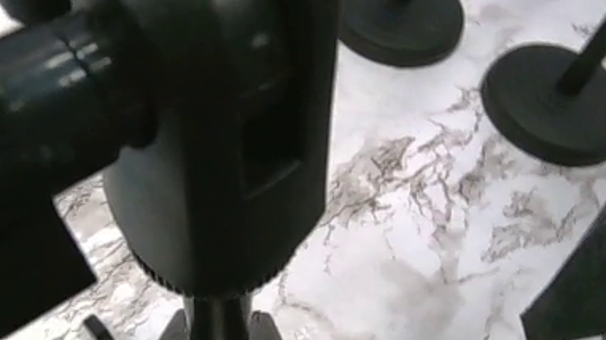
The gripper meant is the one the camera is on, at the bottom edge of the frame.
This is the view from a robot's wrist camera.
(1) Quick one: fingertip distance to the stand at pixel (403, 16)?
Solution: 392 mm
